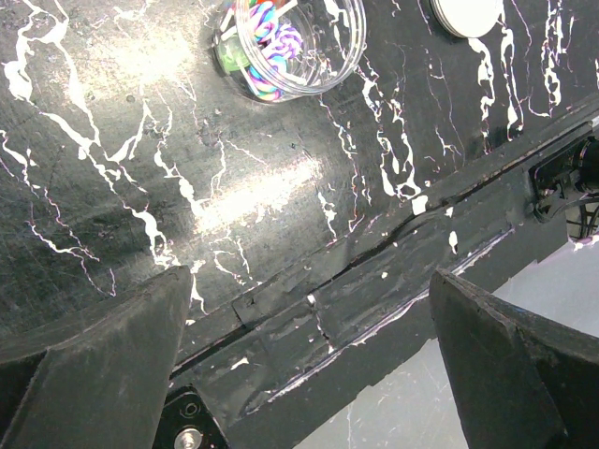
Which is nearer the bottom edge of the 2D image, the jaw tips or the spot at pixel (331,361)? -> the spot at pixel (331,361)
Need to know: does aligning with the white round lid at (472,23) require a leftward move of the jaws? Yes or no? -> no
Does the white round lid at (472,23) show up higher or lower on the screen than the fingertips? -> higher
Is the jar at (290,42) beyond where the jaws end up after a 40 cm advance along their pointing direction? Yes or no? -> no
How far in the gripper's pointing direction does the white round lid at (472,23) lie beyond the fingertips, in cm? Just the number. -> 30.2
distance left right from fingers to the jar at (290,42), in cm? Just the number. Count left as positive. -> 1.5
